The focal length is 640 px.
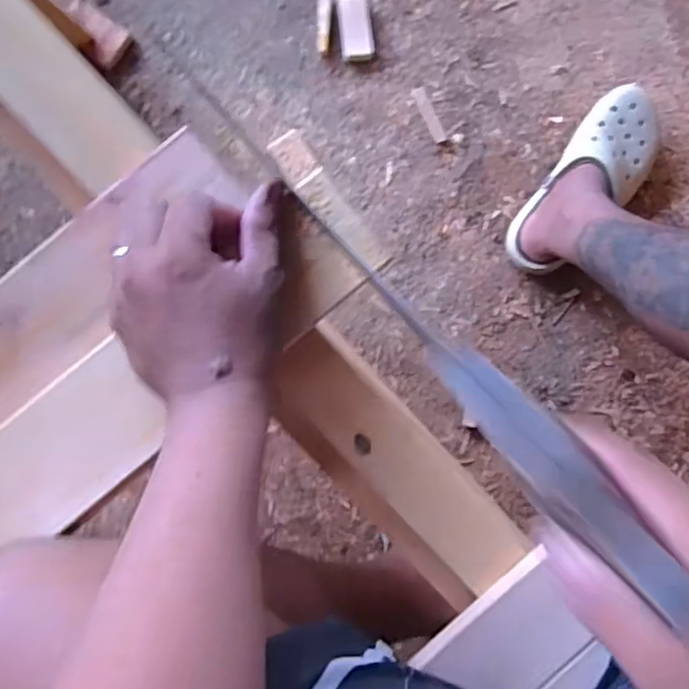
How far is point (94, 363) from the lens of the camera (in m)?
0.43

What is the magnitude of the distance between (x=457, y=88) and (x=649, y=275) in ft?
1.39

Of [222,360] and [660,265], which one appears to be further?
[660,265]

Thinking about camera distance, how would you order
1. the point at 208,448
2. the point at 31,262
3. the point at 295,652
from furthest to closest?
1. the point at 31,262
2. the point at 295,652
3. the point at 208,448

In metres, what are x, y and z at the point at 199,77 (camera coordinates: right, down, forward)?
(-0.177, -0.347, 0.871)

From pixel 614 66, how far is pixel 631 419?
19.34 inches

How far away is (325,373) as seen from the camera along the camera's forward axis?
0.46m

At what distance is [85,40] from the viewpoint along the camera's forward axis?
2.819ft

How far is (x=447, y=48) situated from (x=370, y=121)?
0.474ft

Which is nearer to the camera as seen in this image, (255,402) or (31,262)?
(255,402)

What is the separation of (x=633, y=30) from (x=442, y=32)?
0.863 ft

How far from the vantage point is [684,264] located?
0.51 m

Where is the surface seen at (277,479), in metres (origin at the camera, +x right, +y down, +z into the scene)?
(-0.079, 0.175, 0.889)

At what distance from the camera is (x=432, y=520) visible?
0.47 meters

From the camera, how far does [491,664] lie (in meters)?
0.46

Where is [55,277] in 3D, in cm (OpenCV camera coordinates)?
(-18.1, -4.5, 46.2)

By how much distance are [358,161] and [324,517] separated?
47.2 centimetres

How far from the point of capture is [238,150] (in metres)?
0.87

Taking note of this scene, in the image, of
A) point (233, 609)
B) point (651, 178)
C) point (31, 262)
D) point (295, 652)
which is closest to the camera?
point (233, 609)

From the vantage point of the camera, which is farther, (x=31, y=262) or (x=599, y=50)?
(x=599, y=50)

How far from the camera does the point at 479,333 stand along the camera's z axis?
849 mm

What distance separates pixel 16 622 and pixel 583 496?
0.32m

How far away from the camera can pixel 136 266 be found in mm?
379
